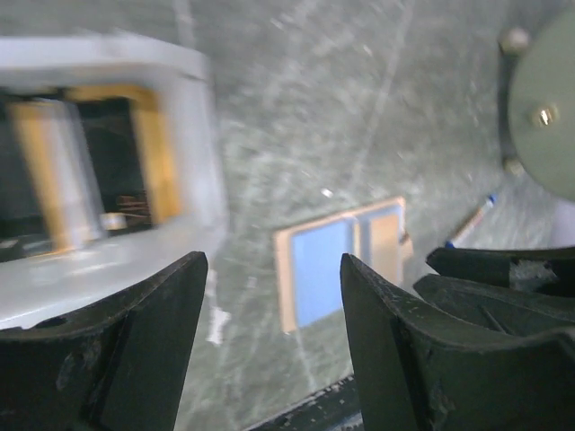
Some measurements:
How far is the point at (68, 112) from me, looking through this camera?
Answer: The camera is 199 millimetres from the point at (68, 112).
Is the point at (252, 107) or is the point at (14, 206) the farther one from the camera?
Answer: Looks like the point at (252, 107).
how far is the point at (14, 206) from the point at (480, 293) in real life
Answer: Around 260 millimetres, point to point.
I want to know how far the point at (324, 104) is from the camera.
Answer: It's about 301 millimetres away.
